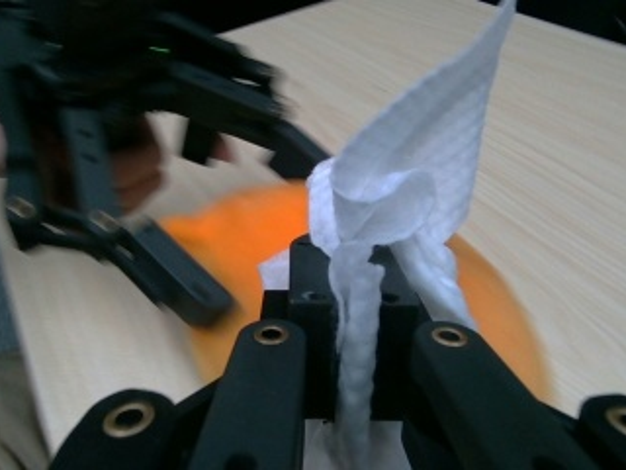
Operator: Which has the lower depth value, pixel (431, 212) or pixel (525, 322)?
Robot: pixel (431, 212)
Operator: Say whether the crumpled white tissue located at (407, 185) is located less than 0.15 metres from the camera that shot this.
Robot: yes
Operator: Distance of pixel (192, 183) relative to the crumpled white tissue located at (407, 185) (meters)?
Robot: roughly 0.251 metres
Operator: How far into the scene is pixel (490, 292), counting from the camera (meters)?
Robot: roughly 0.246 metres
